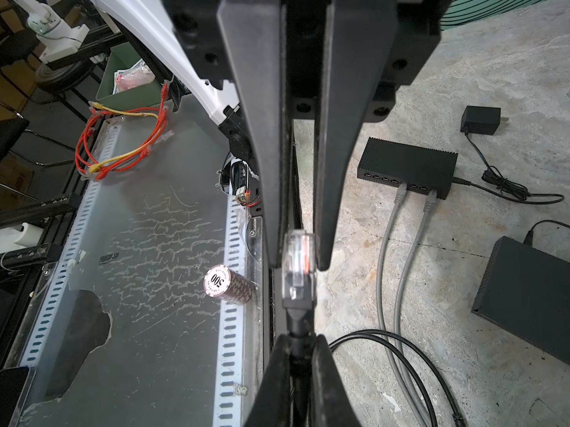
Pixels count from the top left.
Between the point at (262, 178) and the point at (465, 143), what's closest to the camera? The point at (262, 178)
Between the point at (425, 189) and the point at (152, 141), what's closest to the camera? The point at (425, 189)
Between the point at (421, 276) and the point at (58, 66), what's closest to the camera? The point at (421, 276)
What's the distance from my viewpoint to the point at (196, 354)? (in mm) 367 mm
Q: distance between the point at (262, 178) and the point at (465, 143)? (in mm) 451 mm
